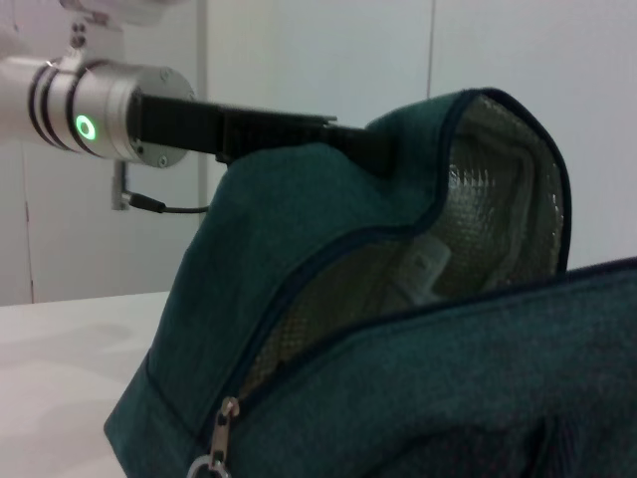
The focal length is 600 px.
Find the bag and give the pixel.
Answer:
(398, 399)

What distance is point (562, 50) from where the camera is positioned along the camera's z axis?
1.516ft

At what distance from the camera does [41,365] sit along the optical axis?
1.925 ft

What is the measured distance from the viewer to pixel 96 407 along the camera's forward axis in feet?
1.680

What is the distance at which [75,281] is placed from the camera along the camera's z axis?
1.050m

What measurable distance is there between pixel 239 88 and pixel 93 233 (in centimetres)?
35.9

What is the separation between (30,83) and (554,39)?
37.0 cm

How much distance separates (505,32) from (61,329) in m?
0.550

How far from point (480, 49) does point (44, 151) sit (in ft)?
2.443

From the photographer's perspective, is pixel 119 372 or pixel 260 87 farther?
pixel 260 87

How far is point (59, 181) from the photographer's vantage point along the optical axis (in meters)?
1.004

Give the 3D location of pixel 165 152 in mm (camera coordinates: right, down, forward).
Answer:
(-89, -49, 337)

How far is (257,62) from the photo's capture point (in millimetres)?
906

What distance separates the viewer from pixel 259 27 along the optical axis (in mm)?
889

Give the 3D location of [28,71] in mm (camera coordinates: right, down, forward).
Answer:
(-170, -97, 347)

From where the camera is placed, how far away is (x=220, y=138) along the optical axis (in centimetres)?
29.6

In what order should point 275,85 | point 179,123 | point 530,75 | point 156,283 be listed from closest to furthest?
1. point 179,123
2. point 530,75
3. point 275,85
4. point 156,283

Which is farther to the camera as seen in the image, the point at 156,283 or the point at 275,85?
the point at 156,283
